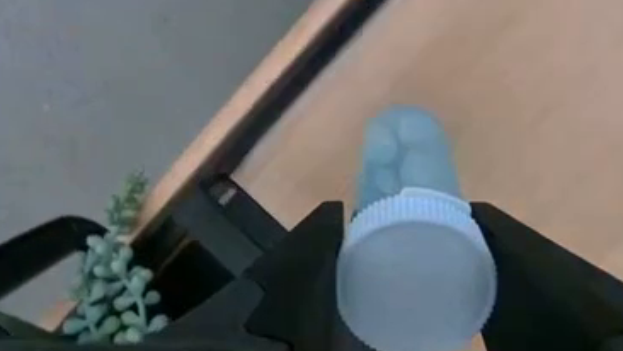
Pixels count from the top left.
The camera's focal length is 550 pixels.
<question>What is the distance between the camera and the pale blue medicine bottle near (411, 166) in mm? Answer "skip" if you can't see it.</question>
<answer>I'd say 117 millimeters.</answer>
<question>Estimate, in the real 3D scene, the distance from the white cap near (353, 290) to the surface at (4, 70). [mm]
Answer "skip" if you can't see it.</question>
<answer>Estimated: 1441 millimeters.</answer>
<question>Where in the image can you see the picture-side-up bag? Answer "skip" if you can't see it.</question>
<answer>skip</answer>
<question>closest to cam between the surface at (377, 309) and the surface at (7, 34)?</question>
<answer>It looks like the surface at (377, 309) is nearer.</answer>
